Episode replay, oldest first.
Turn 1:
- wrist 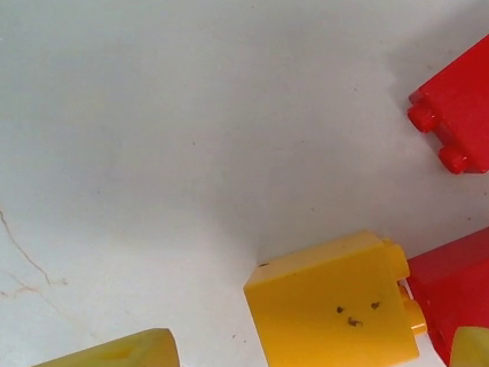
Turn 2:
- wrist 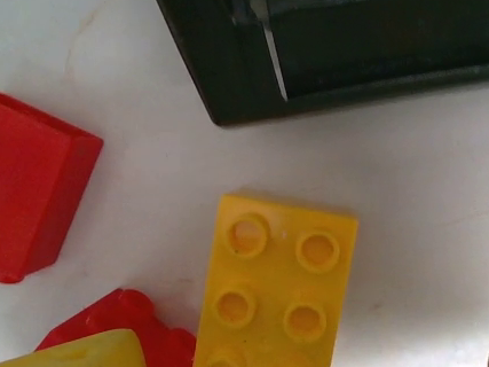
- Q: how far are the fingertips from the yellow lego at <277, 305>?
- 0.013 m.
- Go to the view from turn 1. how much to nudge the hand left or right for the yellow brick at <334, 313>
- Should be 0.005 m to the right.
